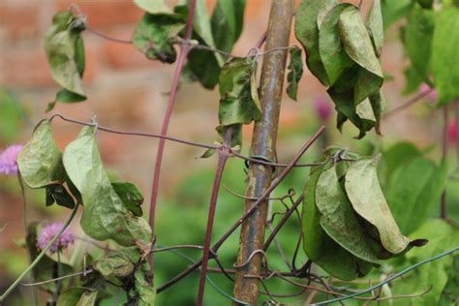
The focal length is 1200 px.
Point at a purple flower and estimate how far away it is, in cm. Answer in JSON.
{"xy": [51, 234], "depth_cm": 96.7}
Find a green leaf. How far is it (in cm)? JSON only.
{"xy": [323, 241], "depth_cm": 87.6}
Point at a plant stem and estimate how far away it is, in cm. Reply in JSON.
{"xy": [250, 211], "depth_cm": 90.1}
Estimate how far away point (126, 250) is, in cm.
89.2
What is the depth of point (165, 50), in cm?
104.1
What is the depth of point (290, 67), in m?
0.964
